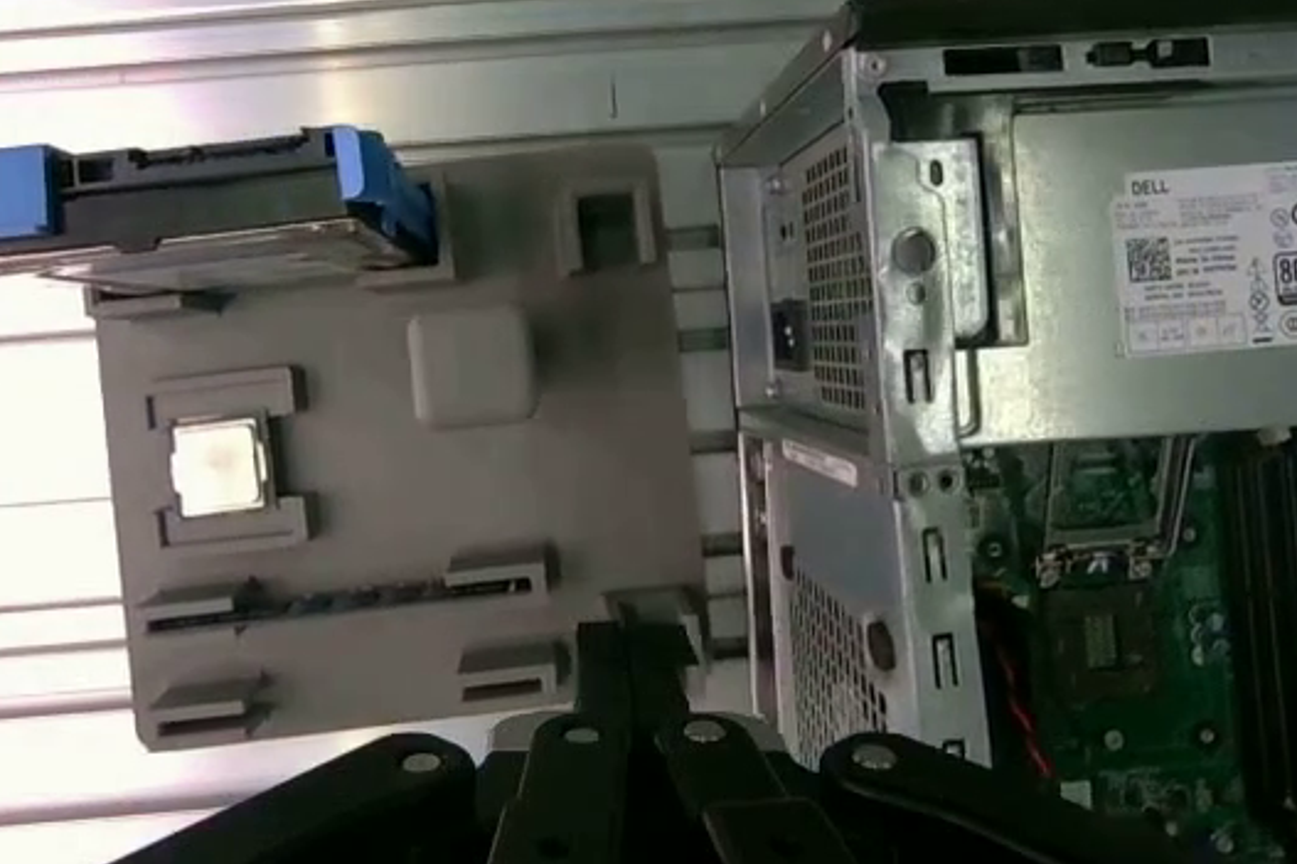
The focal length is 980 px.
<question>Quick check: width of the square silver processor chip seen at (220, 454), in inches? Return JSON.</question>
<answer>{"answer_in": 1.4}</answer>
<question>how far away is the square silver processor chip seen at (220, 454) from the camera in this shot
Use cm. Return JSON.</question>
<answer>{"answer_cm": 35.3}</answer>
